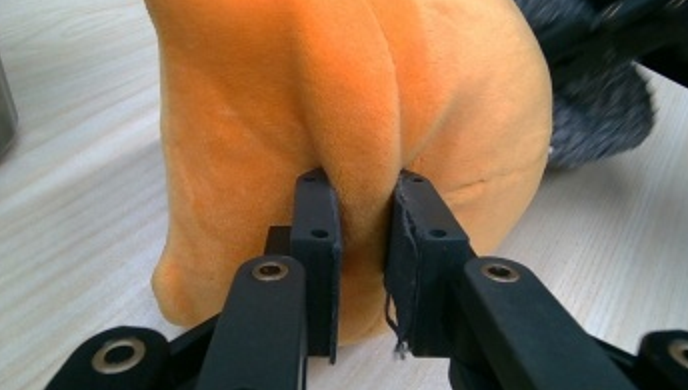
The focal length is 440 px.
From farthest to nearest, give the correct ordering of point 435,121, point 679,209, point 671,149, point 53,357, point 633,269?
point 671,149, point 679,209, point 633,269, point 53,357, point 435,121

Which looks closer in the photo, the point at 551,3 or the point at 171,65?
the point at 171,65

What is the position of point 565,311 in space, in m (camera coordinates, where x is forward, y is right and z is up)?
(0.063, 0.031, -0.016)

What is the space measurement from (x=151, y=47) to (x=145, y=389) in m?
0.23

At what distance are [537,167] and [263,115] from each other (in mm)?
85

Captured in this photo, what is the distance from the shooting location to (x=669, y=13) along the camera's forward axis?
14.5 centimetres

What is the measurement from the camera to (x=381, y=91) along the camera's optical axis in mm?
87

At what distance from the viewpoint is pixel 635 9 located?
153mm

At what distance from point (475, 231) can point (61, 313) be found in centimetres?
13.6

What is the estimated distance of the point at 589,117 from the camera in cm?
19.0

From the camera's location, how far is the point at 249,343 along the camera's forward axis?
0.06m

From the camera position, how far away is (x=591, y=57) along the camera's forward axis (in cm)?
17.3

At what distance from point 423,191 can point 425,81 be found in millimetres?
32

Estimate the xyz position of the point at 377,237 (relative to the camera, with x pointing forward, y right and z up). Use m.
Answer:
(0.098, 0.007, -0.009)

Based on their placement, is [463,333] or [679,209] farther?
[679,209]

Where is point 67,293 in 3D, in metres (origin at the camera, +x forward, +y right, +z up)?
(0.145, -0.095, -0.034)

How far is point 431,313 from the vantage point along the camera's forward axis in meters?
0.08

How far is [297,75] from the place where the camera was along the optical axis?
0.09m

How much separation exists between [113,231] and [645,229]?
25.6 cm

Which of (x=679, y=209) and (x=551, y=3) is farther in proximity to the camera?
(x=679, y=209)

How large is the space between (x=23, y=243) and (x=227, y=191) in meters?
0.11

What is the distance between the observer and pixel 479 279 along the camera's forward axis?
70 mm

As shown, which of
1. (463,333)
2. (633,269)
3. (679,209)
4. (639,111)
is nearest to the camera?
(463,333)
